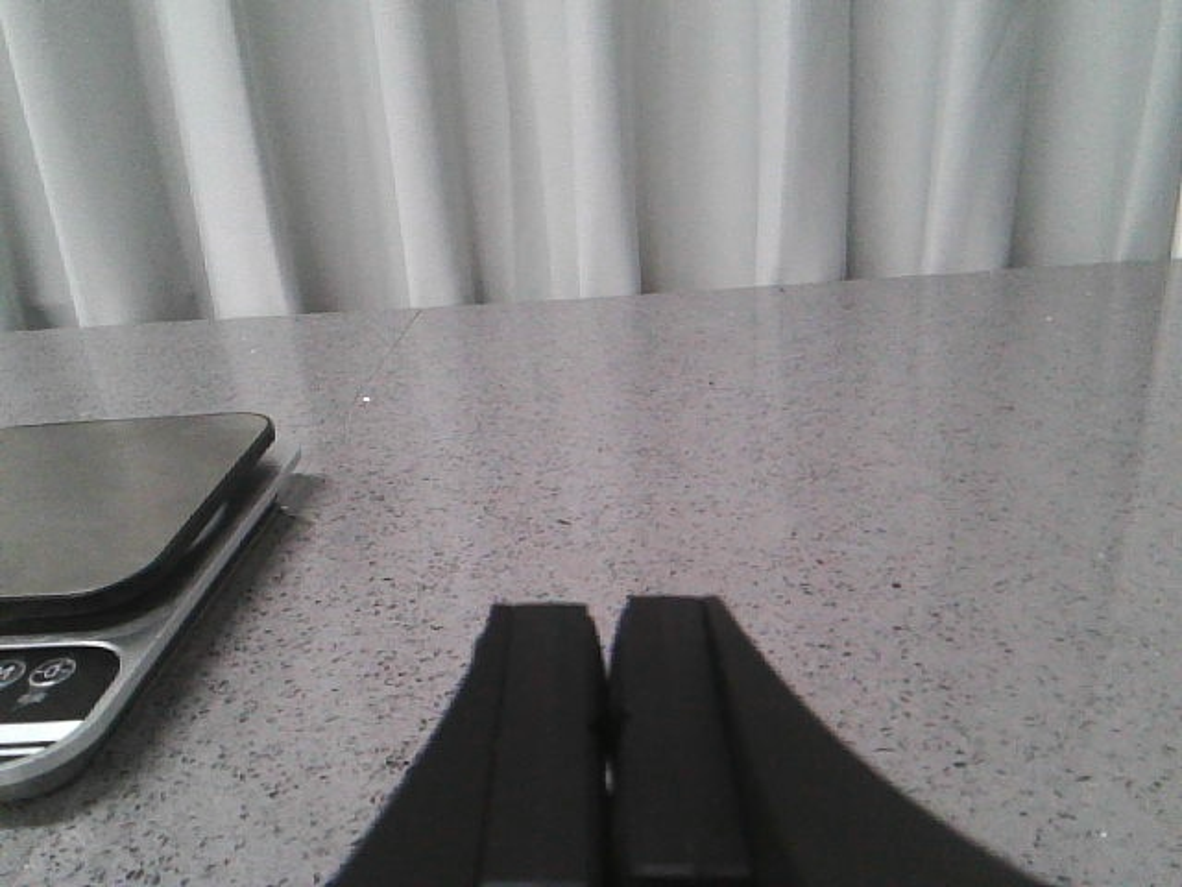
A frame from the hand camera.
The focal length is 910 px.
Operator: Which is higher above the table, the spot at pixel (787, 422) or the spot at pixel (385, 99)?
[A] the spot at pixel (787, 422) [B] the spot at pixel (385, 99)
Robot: B
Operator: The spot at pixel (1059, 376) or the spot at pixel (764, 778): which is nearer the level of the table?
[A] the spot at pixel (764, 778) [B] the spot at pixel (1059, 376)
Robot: B
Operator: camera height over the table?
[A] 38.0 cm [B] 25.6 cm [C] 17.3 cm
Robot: C
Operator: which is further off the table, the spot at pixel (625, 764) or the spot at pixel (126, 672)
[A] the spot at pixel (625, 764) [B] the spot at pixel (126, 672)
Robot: A
